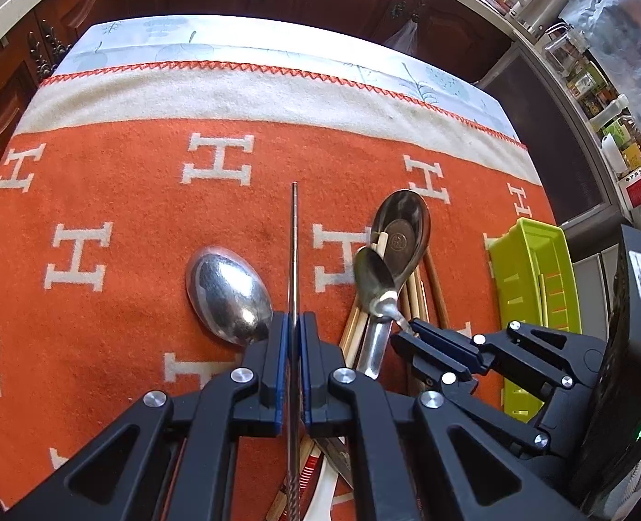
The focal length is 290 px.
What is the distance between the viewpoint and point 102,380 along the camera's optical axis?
0.374ft

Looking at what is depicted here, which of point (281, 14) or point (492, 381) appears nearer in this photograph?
point (492, 381)

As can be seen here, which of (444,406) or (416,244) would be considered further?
(416,244)

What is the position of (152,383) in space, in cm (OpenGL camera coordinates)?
(-8.9, -6.9, -12.5)

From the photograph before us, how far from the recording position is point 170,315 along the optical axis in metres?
0.139

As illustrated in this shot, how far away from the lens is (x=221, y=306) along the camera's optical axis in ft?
0.452

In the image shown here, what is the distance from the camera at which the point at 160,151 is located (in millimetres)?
161

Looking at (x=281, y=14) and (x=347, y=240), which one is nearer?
(x=347, y=240)

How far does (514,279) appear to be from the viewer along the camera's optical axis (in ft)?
0.681

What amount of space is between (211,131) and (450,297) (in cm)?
22.0

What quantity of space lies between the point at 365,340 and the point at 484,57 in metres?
1.032

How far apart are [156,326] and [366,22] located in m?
0.851

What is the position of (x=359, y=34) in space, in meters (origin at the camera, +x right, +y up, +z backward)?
(0.129, 0.634, -0.616)

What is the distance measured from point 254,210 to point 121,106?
14.5cm

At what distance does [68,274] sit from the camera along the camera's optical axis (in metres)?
0.120

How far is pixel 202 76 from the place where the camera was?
0.191 m

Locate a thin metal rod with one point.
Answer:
[294,238]

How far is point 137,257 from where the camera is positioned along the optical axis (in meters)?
0.140
